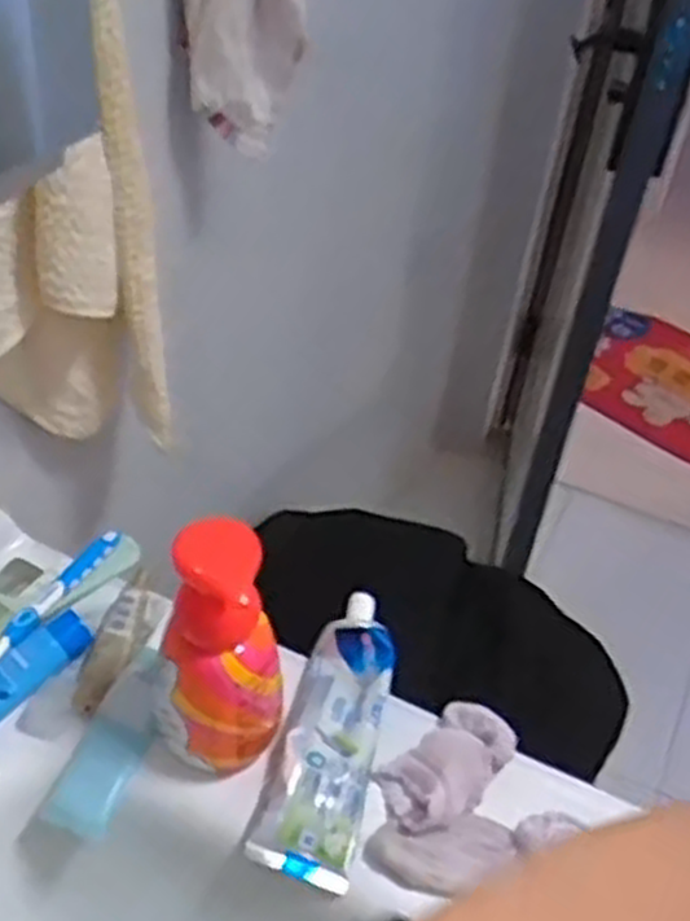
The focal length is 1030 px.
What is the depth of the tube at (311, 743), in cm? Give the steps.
Endpoints: (356, 592), (292, 878)
Actual span ≈ 17.4 cm
Apparent span = √((356 − 292)² + (878 − 592)²) = 293 px
Distance from the camera = focal length × actual span ÷ apparent span = 1030 × 17.4 ÷ 293 = 61.2 cm
